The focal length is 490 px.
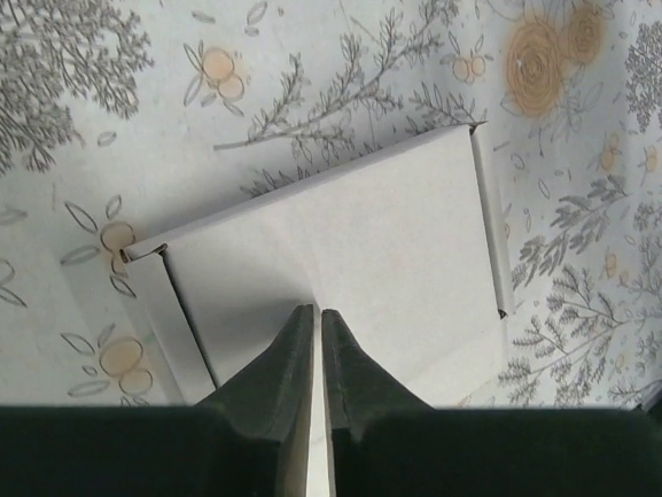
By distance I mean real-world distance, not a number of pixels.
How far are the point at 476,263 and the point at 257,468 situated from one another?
0.15 metres

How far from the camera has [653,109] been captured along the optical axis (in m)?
0.29

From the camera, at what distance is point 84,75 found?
135 mm

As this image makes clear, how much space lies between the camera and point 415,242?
6.76 inches

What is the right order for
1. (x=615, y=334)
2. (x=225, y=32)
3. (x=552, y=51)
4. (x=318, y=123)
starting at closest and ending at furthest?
1. (x=225, y=32)
2. (x=318, y=123)
3. (x=552, y=51)
4. (x=615, y=334)

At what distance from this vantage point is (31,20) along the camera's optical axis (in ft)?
0.42

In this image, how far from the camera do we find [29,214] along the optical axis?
0.434ft

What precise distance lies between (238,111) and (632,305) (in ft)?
0.91

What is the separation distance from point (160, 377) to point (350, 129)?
0.11 m

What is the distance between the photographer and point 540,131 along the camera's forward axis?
239mm

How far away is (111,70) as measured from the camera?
13.8 cm

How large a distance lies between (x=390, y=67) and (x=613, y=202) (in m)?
0.17

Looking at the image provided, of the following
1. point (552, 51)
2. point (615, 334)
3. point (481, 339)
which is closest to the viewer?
point (481, 339)

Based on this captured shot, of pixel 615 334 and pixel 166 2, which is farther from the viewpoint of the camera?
pixel 615 334

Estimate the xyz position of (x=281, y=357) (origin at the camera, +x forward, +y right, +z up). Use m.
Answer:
(0.103, -0.010, -0.023)

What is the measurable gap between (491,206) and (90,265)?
143 mm

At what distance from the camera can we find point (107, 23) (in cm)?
13.6

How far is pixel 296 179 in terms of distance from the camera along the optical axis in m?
0.17

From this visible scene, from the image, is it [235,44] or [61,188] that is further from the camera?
[235,44]

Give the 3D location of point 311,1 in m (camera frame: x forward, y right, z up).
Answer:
(0.167, -0.007, 0.084)

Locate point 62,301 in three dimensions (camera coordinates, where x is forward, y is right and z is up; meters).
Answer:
(0.139, -0.077, -0.015)

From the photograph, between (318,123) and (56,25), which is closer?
(56,25)

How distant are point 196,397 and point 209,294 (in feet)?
0.12
